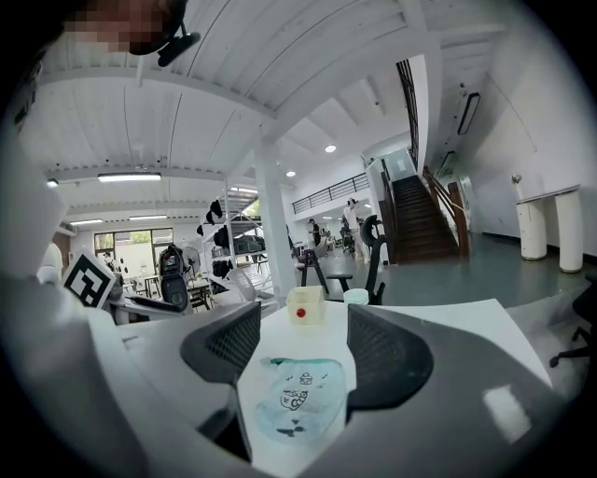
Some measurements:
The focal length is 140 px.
The z-distance from the camera to pixel <264, 168> is 1.73 m.
Measured in 3D, the distance from pixel <328, 217> to pixel <224, 165> is 3.35 m.
Pixel <291, 303> and pixel <264, 122> sit about 2.31 m from each other.
Of the two, pixel <224, 165> and pixel <264, 122>, the one nearest the camera is pixel <264, 122>.
Taking depth into account, pixel <278, 274> and pixel <264, 168> are 1.40 m apart.
From where the picture was taken, pixel <278, 274> is about 1.67 m away.
The depth of pixel <291, 303> is 0.46 m.
